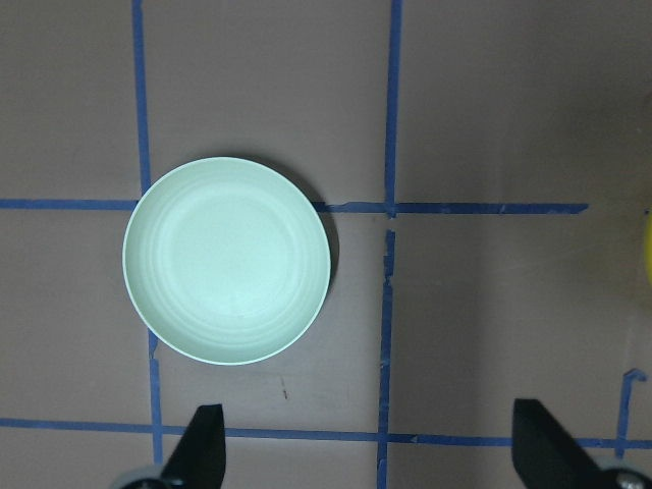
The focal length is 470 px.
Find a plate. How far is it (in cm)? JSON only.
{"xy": [227, 255], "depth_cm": 46.9}
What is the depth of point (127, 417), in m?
0.510
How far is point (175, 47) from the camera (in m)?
0.447
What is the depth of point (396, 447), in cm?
49.6
